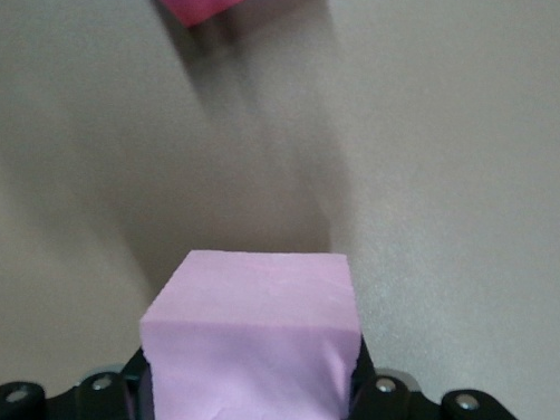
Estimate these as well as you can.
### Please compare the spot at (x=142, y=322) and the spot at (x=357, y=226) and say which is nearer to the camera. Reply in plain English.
The nearer one is the spot at (x=142, y=322).

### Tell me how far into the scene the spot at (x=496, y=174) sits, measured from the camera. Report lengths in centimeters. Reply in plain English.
18.2 cm from the camera.

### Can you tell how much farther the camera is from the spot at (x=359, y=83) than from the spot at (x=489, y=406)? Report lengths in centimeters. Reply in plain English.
by 7.0 cm

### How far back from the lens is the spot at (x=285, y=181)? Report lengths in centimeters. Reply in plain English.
Roughly 18.3 cm.

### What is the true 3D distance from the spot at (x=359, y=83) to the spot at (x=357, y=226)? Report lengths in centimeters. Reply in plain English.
The distance is about 6.0 cm.

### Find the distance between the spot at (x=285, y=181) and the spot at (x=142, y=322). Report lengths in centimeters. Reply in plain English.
8.4 cm or so.

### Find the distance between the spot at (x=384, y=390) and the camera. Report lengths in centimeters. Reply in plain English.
Around 11.3 cm.

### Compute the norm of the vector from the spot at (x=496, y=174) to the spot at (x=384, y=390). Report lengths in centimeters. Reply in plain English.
It's about 11.3 cm.

